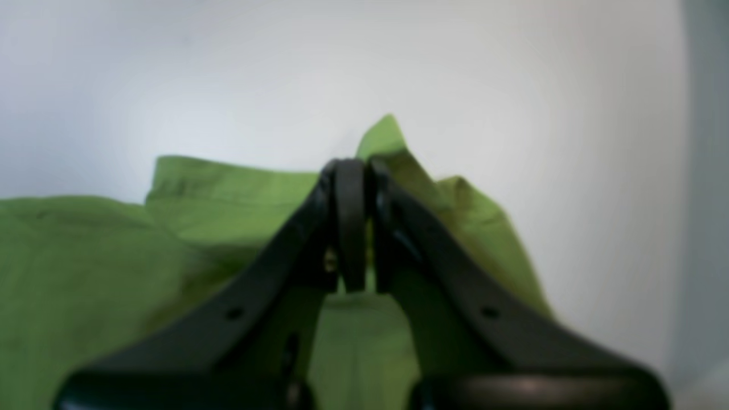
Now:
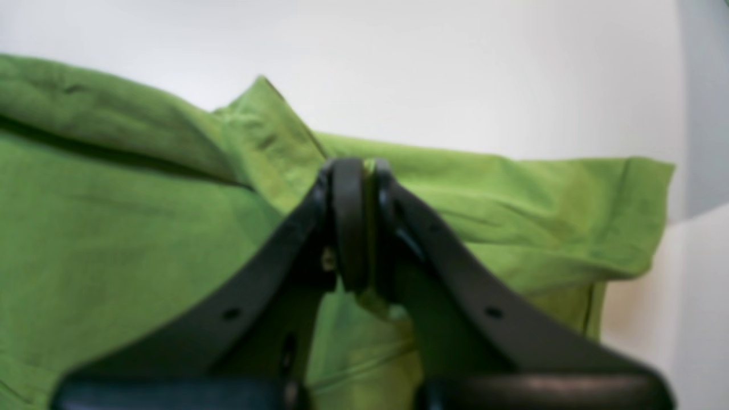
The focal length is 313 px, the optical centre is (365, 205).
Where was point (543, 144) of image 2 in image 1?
hidden
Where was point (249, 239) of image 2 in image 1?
out of view
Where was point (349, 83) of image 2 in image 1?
hidden
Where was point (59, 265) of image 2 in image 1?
out of view
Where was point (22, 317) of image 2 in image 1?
out of view
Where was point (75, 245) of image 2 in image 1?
out of view
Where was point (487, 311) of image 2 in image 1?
on the gripper
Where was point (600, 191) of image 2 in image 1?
hidden
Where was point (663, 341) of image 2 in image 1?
out of view
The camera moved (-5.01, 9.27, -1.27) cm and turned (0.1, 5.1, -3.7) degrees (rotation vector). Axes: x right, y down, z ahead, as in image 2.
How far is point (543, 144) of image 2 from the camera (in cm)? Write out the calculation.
Same point in image 1: hidden, so can't triangulate
Depth by eye ≈ 16.6 cm
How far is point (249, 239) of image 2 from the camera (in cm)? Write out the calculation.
Same point in image 1: out of view, so can't triangulate
Depth by eye ≈ 14.4 cm
